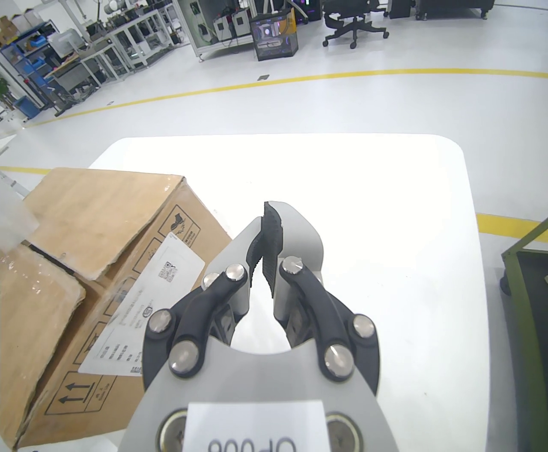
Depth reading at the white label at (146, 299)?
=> ~19 centimeters
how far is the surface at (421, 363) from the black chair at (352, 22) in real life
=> ~302 centimeters
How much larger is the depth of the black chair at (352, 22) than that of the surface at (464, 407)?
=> ~188 centimeters
